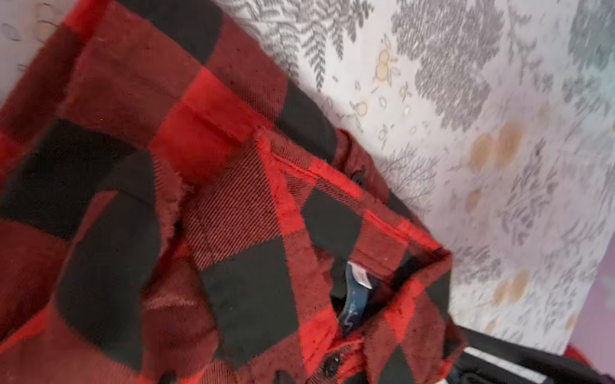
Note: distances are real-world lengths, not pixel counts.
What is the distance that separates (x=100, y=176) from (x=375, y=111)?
169 mm

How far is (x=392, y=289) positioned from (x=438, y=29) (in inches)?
6.01

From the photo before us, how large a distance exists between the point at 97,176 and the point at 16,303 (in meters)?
0.048

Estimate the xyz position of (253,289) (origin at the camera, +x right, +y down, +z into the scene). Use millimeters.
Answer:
(-23, 37, 161)

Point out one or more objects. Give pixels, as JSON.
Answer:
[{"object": "shirt", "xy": [106, 192]}]

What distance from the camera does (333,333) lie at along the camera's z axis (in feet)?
0.650

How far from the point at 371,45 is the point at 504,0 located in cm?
13.0

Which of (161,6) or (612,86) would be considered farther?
(612,86)

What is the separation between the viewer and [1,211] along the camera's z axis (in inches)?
4.52

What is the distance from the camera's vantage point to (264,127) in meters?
0.160

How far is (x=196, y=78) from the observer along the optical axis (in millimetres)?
139

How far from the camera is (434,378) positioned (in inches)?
9.68

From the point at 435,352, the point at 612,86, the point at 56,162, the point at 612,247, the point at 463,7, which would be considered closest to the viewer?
the point at 56,162

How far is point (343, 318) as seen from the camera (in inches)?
8.08

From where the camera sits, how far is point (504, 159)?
14.64 inches

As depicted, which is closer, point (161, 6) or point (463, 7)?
point (161, 6)

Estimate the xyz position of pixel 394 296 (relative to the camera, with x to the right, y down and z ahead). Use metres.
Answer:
(0.042, 0.050, 0.224)

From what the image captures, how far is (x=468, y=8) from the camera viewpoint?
27.6 cm
